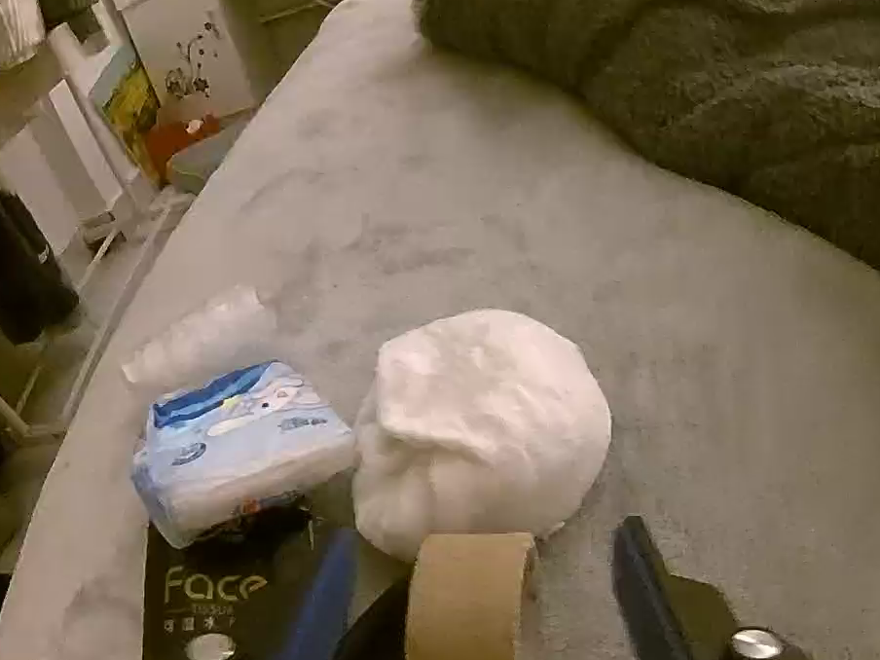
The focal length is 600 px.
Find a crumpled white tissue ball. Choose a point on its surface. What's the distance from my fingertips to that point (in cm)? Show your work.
Where the fingertips would meet: at (487, 539), depth ≈ 12.9 cm
Crumpled white tissue ball: at (485, 440), depth ≈ 13.7 cm
Forward = object depth - fingertip depth = 13.7 - 12.9 = 0.8 cm
Right of the fingertips ≈ -0.1 cm
Down from the fingertips ≈ -2.1 cm
Straight-line distance = √(forward² + right² + down²) = √(0.8² + (-0.1)² + (-2.1)²) = 2.2 cm
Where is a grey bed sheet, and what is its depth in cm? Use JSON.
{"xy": [777, 401], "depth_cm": 16.9}
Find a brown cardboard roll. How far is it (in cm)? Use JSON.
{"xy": [475, 654], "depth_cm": 9.5}
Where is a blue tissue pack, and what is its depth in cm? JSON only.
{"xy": [241, 450], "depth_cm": 14.5}
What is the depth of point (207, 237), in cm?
32.1
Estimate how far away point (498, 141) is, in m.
0.312
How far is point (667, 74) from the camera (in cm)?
25.4
